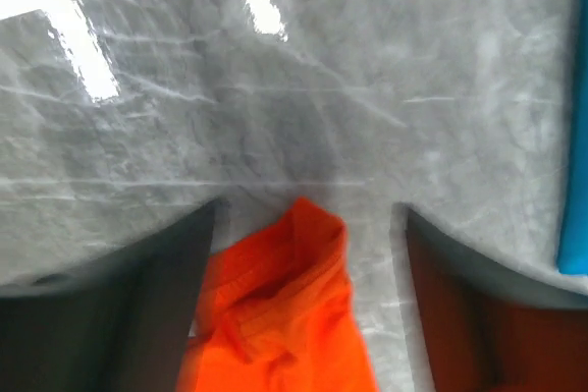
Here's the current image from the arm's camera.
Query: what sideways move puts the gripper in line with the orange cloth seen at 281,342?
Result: I'd say 0.6 inches left.
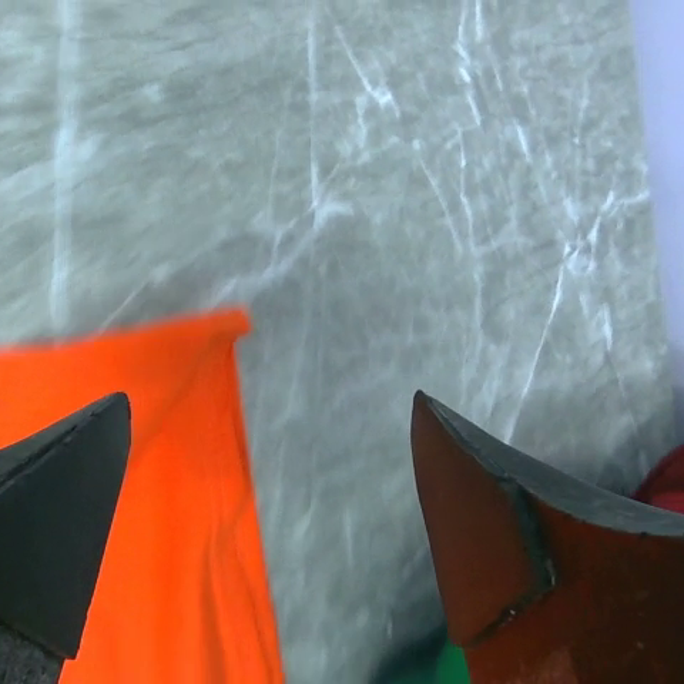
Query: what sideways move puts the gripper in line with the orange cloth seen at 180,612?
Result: I'd say 1.7 inches left.
